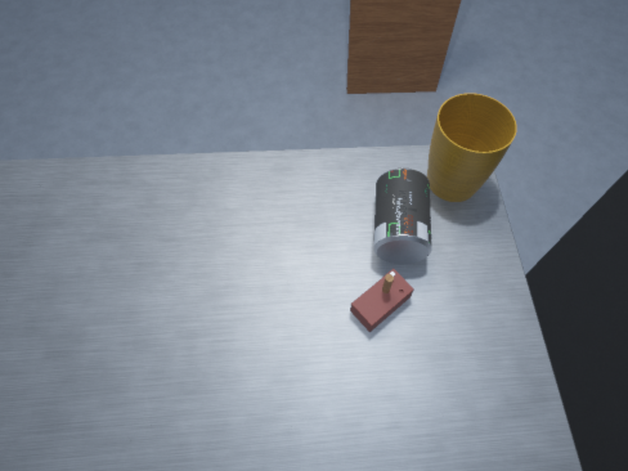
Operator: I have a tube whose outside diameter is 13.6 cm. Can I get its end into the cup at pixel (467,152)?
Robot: no
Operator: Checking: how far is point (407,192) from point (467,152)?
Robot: 8.7 cm
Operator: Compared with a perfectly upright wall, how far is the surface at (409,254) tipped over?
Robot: 0°
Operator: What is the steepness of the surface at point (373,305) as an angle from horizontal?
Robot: 0°
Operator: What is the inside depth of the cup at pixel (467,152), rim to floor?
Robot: 11.8 cm
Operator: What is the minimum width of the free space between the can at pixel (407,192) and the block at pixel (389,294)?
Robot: 1.8 cm
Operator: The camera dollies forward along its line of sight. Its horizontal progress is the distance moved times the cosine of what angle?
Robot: 60°
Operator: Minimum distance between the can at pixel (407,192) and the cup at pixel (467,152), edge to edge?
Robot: 1.5 cm
